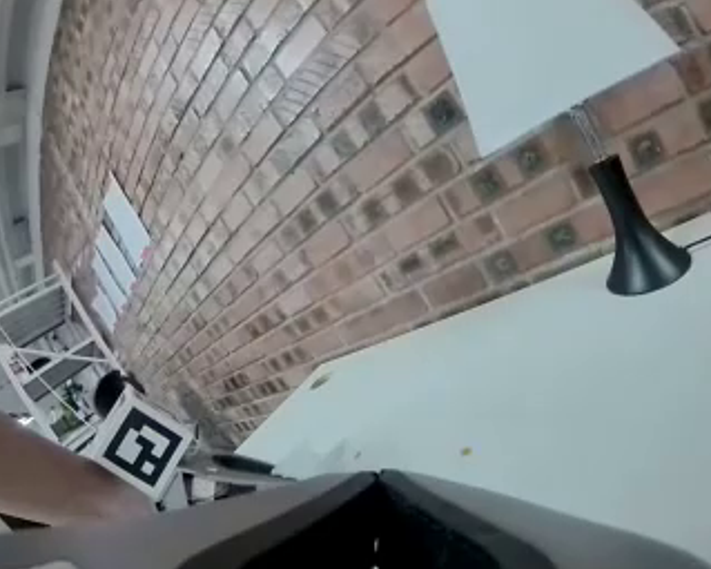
Along the camera's viewing axis, the spot at pixel (130, 380) is 1275 mm out.
Along the camera's viewing axis, the spot at pixel (74, 362) is 1889 mm out.
Along the camera's viewing axis, the spot at pixel (551, 65) is 204 mm out.
Along the camera's viewing axis, the spot at pixel (464, 311) is 563 mm out.
Along the camera's viewing axis, the spot at pixel (596, 291) is 337 mm out.
